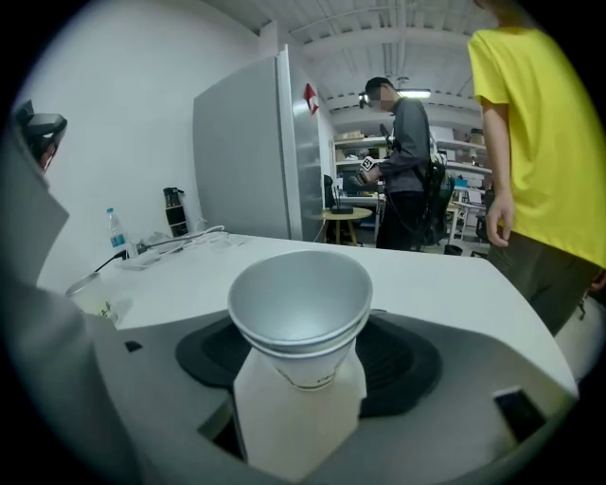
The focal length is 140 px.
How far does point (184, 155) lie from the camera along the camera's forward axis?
0.59 meters

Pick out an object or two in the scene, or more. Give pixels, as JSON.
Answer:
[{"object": "nested cups", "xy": [301, 308]}]

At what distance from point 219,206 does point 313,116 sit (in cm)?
69.4

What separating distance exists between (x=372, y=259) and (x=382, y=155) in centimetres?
305.4

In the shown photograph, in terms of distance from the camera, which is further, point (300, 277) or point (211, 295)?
point (211, 295)

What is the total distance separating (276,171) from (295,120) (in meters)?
0.20

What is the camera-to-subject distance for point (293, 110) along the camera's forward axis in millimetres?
392

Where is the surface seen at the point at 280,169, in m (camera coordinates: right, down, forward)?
(-0.081, -0.261, 0.482)

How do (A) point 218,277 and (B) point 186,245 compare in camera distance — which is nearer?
(A) point 218,277

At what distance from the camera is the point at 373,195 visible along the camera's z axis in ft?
7.66

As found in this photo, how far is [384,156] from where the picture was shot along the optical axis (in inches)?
93.41

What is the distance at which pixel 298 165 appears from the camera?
1.552ft

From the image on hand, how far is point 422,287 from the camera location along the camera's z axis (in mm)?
198

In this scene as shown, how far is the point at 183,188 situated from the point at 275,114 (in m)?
0.62

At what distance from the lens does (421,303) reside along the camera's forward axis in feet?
0.55

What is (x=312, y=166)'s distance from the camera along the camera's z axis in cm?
65.8

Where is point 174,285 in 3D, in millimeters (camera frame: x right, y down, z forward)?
(-284, 98, 247)

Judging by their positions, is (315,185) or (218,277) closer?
(218,277)
